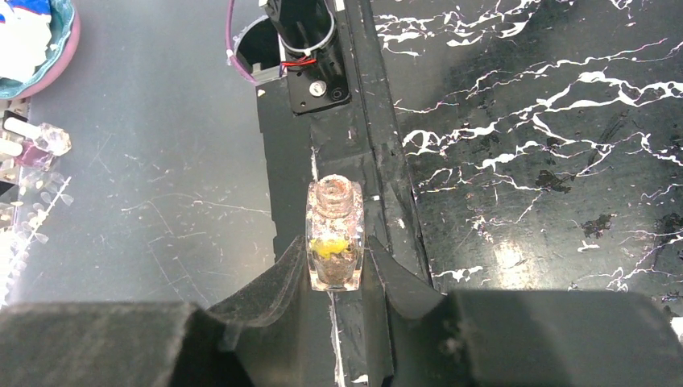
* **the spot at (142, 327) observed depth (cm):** 3.5
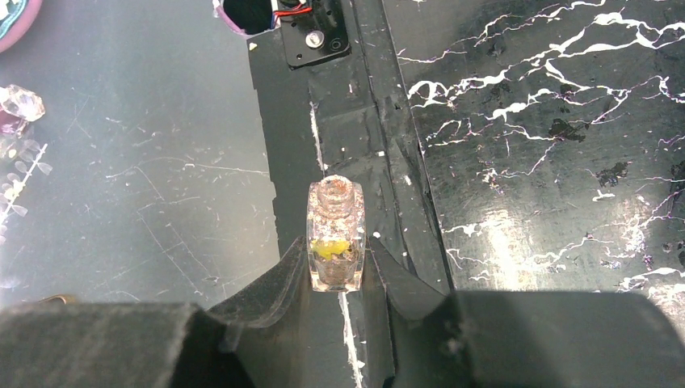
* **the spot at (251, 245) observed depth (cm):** 34.5
